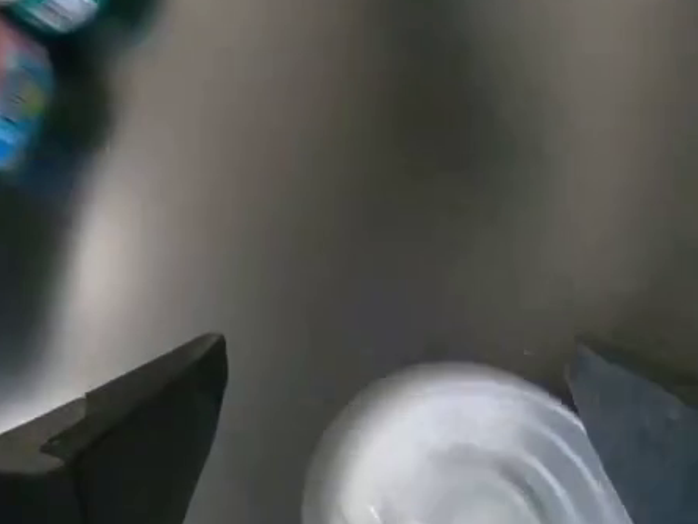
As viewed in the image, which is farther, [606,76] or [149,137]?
[149,137]

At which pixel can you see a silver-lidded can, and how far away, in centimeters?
(450,457), 15.8 centimeters

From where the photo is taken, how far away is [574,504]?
5.60 inches

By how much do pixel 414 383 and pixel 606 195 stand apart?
0.279 ft

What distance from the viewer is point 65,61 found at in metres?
0.275

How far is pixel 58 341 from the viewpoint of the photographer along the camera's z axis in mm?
236

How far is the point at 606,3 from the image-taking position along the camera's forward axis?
16.8 centimetres

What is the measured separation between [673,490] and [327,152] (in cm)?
15.7

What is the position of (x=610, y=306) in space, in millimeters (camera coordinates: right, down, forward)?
(78, 13, 151)

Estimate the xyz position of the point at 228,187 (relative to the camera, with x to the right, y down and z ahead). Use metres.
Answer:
(-0.051, -0.031, 0.215)

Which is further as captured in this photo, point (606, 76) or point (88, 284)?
point (88, 284)

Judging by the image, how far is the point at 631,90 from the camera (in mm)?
160

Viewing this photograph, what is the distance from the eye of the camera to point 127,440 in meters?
0.069

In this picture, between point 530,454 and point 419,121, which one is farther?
point 419,121

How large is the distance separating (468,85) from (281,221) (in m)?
0.086

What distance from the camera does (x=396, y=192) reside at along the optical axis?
18.5 cm

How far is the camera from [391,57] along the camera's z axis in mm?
196

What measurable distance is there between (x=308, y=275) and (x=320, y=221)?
2.1 centimetres
